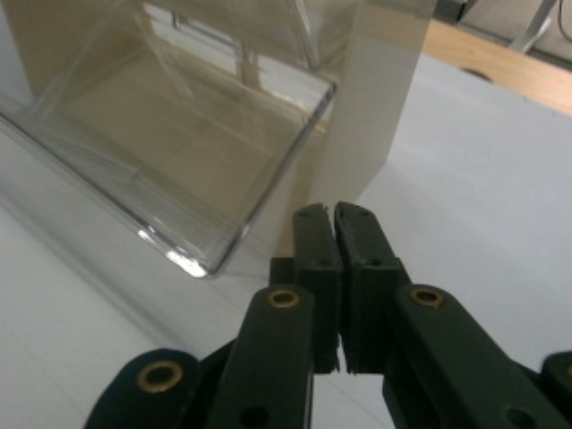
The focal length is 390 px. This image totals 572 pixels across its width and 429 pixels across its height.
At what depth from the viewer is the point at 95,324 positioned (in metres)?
0.226

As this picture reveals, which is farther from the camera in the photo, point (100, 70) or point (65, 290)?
point (100, 70)

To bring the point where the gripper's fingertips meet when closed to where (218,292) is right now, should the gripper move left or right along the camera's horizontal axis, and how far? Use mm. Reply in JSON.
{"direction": "left", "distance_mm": 52}

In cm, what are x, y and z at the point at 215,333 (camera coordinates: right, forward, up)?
(-4.0, 22.3, -6.8)

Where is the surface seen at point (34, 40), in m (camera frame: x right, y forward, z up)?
(-0.191, 0.299, 0.133)

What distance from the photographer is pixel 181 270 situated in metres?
0.244

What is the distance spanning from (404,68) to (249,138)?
129 mm

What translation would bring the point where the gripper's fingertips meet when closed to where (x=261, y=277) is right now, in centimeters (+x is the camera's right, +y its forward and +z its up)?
(-2.7, 13.0, -3.3)

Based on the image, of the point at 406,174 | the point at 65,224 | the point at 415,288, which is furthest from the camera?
the point at 406,174

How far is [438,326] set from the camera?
0.063 metres

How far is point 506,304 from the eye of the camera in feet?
0.759

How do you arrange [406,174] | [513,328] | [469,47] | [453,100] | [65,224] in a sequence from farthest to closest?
[469,47] > [453,100] > [406,174] > [65,224] > [513,328]

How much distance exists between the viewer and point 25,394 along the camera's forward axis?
0.206 m

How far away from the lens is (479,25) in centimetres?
157.4

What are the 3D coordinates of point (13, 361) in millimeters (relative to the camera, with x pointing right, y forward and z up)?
(-149, 215, -81)

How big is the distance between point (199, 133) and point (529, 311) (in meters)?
0.260

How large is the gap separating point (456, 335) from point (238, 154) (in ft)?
0.825

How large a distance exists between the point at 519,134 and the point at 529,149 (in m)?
0.016

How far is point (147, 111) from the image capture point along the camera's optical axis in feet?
1.051

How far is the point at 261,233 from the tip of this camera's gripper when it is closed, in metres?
0.120

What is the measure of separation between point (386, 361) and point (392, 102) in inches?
7.41

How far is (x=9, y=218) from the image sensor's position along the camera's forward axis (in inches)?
10.49

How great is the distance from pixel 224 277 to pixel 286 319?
0.181m

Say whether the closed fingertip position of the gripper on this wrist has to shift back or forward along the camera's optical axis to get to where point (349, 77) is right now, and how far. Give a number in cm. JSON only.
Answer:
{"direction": "forward", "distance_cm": 4.7}

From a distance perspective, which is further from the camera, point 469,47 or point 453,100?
point 469,47

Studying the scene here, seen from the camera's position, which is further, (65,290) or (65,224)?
(65,224)

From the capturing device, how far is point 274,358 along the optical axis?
5.7cm
